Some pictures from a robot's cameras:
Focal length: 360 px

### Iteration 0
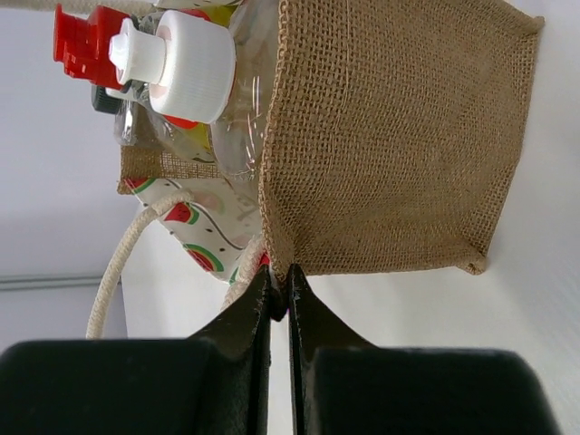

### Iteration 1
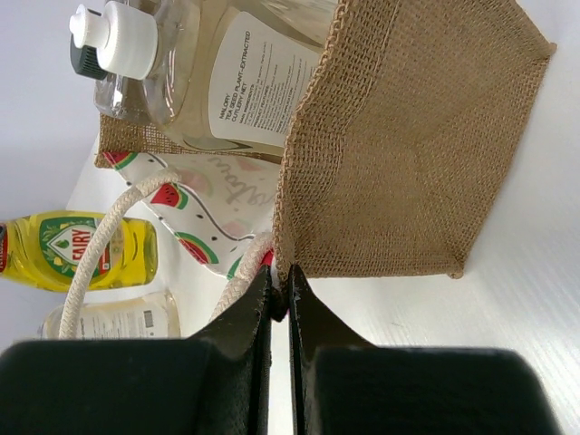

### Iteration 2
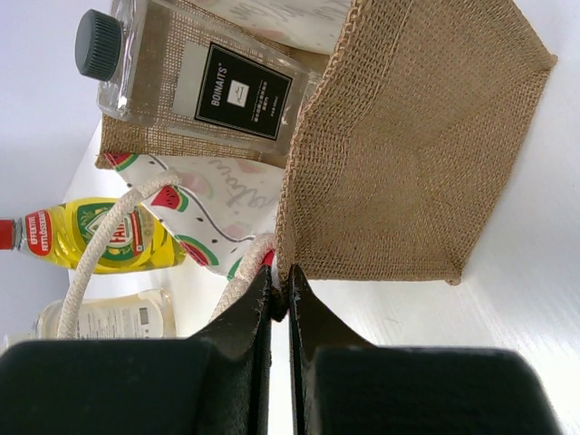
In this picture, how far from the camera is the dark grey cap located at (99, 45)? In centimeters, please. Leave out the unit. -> 18.6
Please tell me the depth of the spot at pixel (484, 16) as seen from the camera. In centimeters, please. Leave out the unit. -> 13.5
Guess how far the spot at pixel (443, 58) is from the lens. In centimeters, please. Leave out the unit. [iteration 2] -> 13.5
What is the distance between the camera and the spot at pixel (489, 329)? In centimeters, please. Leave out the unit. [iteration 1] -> 20.6
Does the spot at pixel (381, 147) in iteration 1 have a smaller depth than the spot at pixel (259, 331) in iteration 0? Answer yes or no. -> No.
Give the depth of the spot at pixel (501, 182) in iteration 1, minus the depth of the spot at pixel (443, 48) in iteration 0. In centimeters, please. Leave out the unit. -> 5.8
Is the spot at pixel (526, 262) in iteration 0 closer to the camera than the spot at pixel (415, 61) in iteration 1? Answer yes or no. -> No.
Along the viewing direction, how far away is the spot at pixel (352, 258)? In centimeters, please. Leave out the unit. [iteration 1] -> 15.7
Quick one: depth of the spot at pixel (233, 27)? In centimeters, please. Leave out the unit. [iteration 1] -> 17.3
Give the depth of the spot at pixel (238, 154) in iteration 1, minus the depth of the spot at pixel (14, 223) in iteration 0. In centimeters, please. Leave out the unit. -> -52.9
